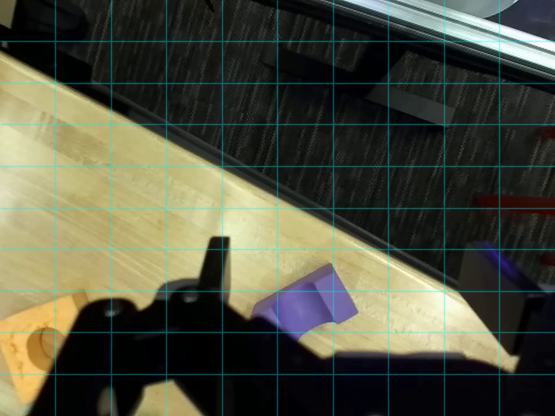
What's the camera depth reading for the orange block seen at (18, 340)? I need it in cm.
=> Approx. 35.8 cm.
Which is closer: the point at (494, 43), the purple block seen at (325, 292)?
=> The purple block seen at (325, 292).
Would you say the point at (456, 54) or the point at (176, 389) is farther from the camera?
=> The point at (456, 54).
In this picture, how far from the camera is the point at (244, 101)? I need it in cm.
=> Approx. 135.1 cm.
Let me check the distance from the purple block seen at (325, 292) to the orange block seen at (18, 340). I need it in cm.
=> Approx. 26.4 cm.
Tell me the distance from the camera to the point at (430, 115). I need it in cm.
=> Approx. 128.5 cm.
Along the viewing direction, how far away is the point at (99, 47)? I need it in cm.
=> Approx. 134.7 cm.
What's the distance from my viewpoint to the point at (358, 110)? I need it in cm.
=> Approx. 134.0 cm.
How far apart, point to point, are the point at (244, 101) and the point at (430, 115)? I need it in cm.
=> Approx. 57.2 cm.
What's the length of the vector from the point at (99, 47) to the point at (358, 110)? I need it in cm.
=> Approx. 85.1 cm.
